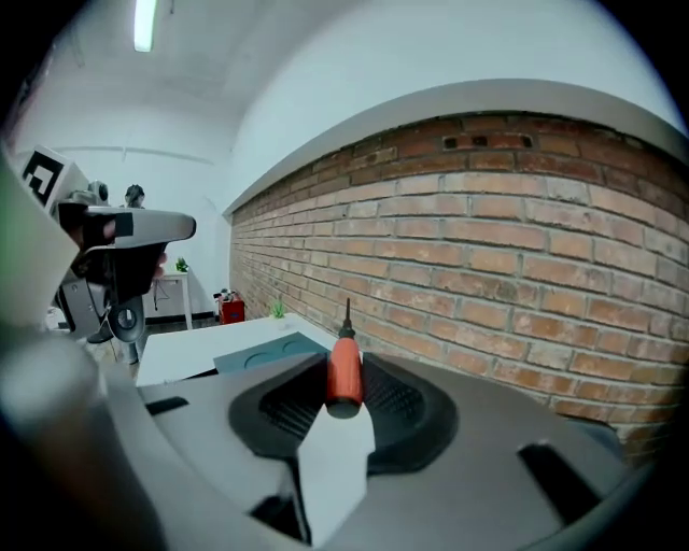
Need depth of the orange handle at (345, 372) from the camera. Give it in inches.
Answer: about 3.9 in
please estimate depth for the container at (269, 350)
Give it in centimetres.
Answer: about 33.6 cm
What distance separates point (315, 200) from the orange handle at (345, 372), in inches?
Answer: about 26.2 in
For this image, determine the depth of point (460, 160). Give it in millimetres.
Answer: about 290 mm
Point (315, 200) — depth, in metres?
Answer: about 0.640 m
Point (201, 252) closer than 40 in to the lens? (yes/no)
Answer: no
